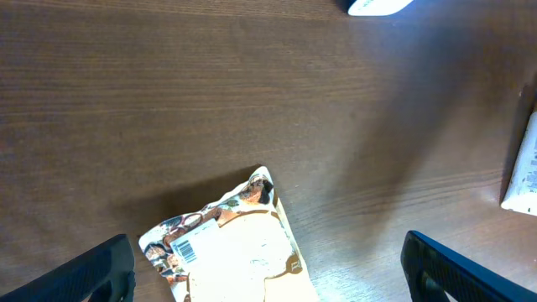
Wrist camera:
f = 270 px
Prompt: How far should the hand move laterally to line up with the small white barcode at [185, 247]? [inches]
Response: 3.3 inches left

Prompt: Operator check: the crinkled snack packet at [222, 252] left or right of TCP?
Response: left

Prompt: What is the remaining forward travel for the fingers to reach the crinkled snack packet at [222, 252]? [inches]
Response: 5.6 inches

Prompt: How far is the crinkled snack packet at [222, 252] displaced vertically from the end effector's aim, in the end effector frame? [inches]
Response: 6.0 inches down

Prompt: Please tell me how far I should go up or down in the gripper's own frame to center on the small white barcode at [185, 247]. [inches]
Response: 5.3 inches down

